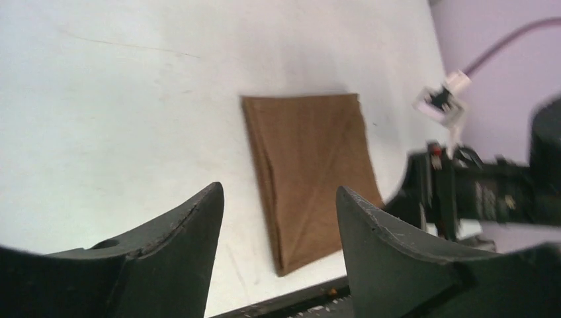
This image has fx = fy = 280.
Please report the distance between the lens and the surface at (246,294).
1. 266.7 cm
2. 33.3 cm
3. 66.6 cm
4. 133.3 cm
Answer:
2. 33.3 cm
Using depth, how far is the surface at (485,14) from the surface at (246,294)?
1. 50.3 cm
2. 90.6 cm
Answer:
2. 90.6 cm
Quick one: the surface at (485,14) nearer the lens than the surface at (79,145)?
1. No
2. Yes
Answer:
1. No
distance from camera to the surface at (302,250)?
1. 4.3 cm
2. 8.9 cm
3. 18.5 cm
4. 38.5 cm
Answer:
4. 38.5 cm
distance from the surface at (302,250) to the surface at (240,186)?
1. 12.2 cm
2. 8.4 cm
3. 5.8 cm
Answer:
1. 12.2 cm
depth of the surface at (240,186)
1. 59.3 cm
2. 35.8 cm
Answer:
2. 35.8 cm
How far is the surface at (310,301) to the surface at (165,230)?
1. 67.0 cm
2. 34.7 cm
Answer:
2. 34.7 cm
